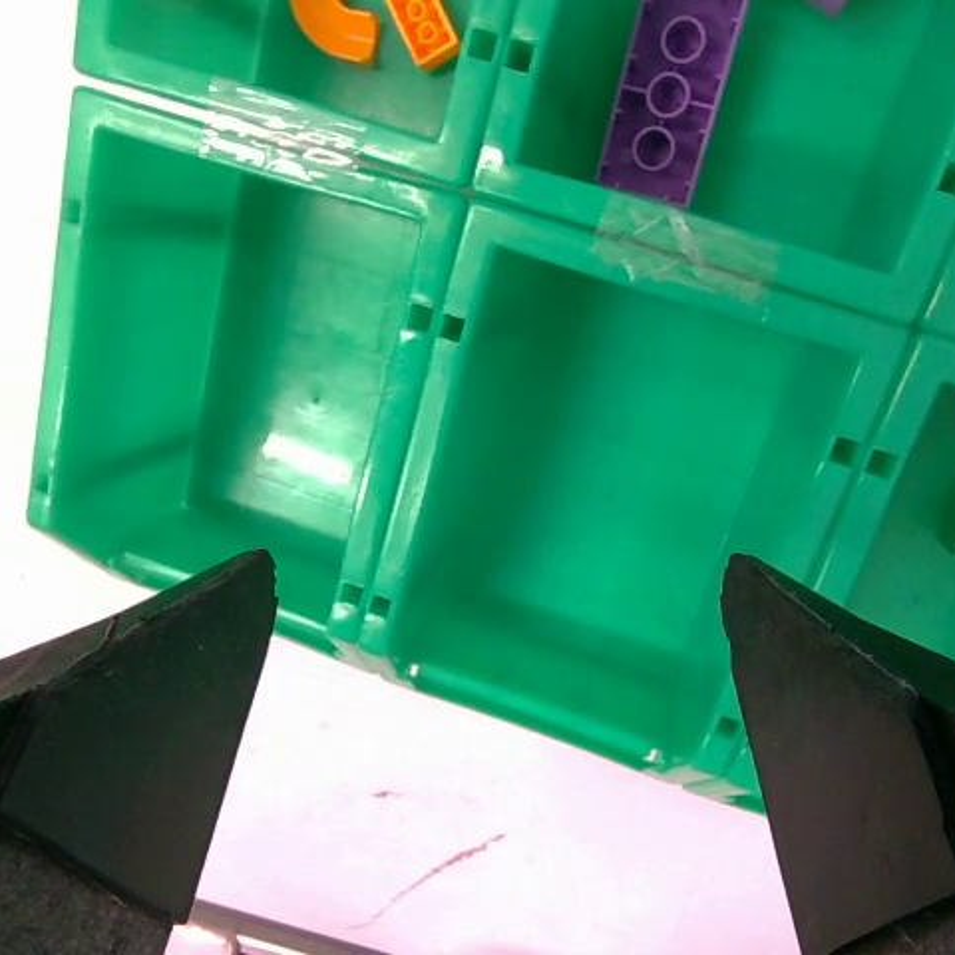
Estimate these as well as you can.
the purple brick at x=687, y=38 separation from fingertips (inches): 7.2
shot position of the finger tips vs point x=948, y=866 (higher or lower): higher
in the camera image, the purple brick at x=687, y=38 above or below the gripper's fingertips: above
